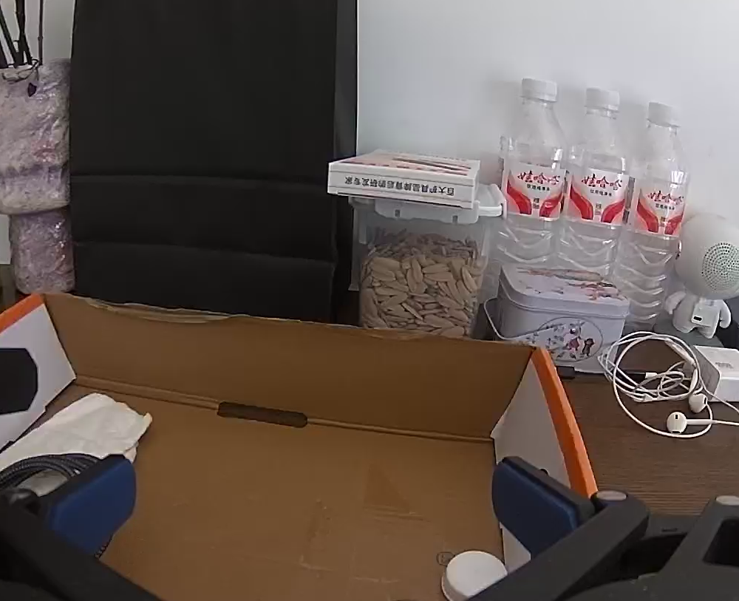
What's the depth of the surface at (244, 401) in this frame? (in cm) 34.2 cm.
Of the surface at (174, 361) and the surface at (315, 116), which lies nearer to the camera? The surface at (174, 361).
I'd like the distance from the camera to the surface at (468, 221). (in cm) 40.4 cm.
I wonder if the surface at (49, 599) is further away from the camera than the surface at (239, 372). (Y/N) N.
How far does the surface at (168, 396) lie from the point of view of this shot? (in cm) 34.5 cm.
Not the pixel distance, the real one: how far is the surface at (239, 372) from the surface at (244, 401)? (in cm) 2.2 cm.
Distance from the surface at (315, 116) to the surface at (49, 599)? (in cm) 39.4 cm.
How far would I have to move to get from the surface at (174, 361) to the surface at (468, 221) in a straight line? (in cm) 23.2 cm.
